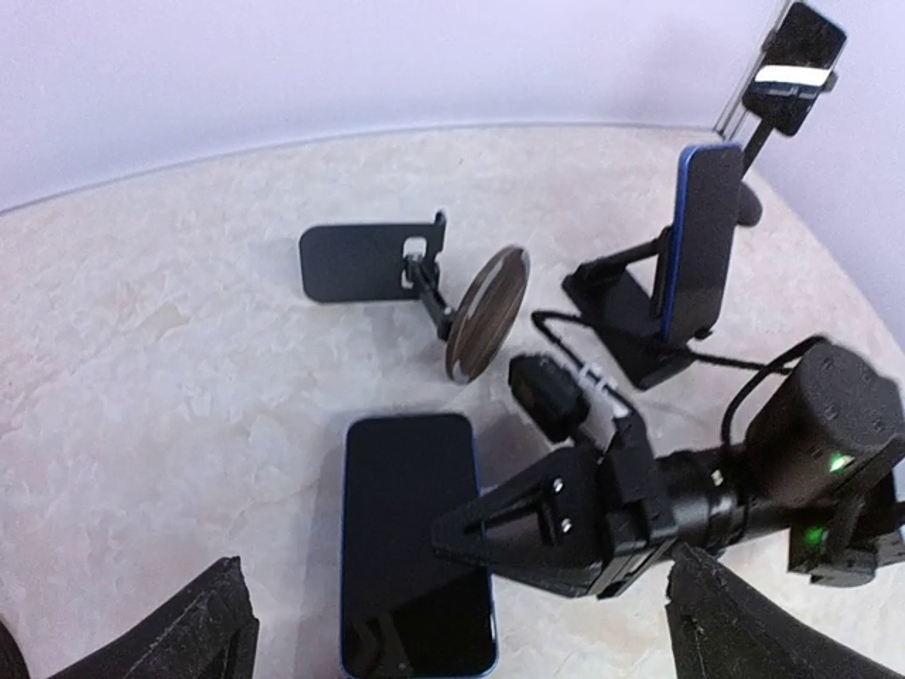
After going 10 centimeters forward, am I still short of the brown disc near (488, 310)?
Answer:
yes
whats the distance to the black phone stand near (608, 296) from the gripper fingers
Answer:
around 34.1 centimeters
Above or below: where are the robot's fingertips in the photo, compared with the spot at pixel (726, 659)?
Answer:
above
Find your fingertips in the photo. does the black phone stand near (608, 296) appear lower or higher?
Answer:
higher
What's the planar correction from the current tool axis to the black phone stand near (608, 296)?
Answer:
right: 12.8 centimeters, down: 5.5 centimeters
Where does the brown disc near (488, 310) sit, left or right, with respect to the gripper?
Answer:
right
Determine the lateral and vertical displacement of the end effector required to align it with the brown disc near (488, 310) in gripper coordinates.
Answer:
right: 2.0 centimeters, down: 2.5 centimeters
